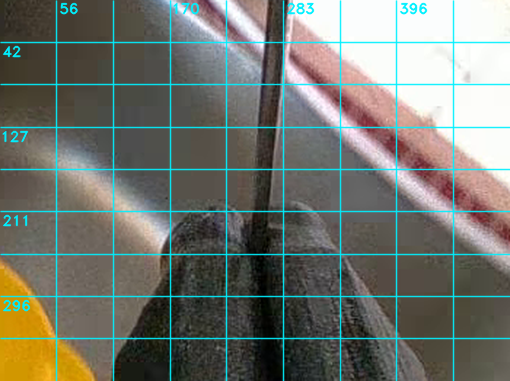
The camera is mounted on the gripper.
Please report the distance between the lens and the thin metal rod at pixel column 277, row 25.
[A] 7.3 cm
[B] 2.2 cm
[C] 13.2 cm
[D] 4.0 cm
[A]
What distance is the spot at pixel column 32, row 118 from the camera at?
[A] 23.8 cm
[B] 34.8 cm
[B]
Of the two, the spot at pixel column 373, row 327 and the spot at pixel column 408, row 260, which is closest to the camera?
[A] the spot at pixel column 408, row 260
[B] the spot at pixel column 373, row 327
[B]
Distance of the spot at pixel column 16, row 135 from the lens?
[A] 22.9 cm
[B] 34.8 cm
[B]
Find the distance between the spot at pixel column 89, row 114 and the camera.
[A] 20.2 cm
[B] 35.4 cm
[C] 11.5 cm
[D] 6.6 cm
[B]
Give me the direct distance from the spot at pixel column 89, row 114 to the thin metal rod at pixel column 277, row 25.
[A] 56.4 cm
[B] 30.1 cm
[B]
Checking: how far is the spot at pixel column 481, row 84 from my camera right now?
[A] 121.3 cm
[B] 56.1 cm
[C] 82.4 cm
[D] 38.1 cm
[D]
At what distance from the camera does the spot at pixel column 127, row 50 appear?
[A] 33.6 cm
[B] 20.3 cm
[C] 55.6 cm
[A]
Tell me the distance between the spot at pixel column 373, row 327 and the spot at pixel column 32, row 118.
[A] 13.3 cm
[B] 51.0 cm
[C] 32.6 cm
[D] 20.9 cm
[C]
